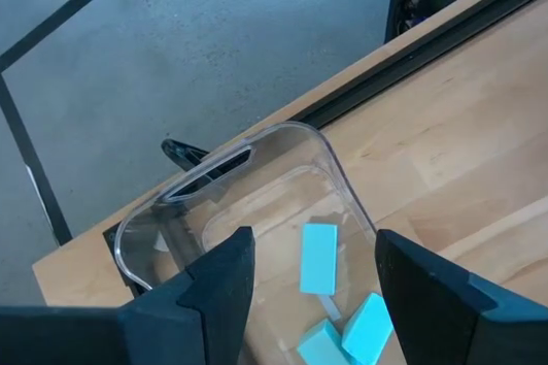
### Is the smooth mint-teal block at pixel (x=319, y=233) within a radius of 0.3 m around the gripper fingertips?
yes

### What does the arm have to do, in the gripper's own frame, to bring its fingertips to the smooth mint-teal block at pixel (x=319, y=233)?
right by 0.021 m; down by 0.086 m; forward by 0.175 m

